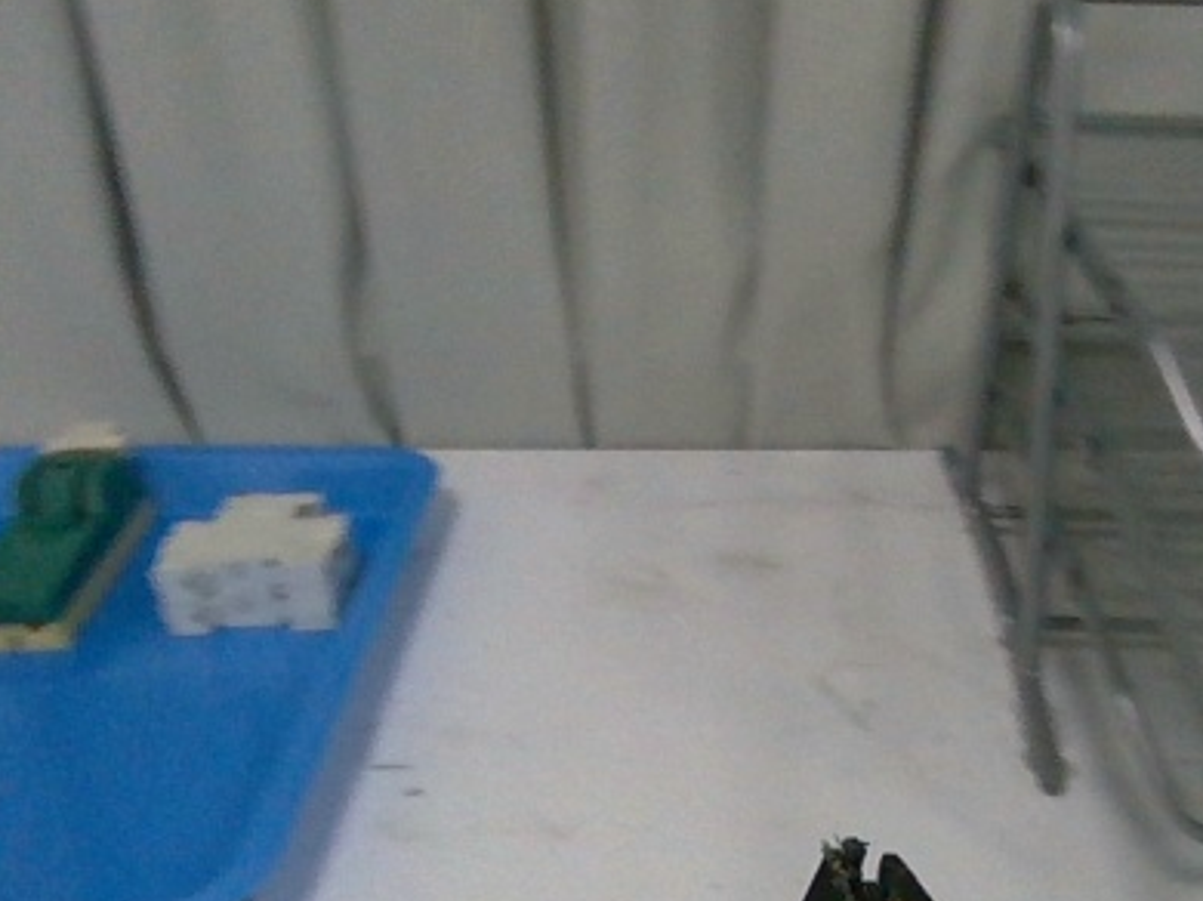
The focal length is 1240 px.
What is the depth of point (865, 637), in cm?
56.8
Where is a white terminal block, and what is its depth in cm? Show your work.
Pixel: (257, 566)
Edges: (155, 565), (352, 560)
Size in pixels = sqrt((352 - 155)^2 + (565 - 560)^2) = 197 px
Physical size: about 8.5 cm
Distance from the camera = focal length * physical size / size in pixels = 1240 * 8.5 / 197 = 53.5 cm
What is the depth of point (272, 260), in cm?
63.5
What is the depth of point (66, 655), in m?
0.55
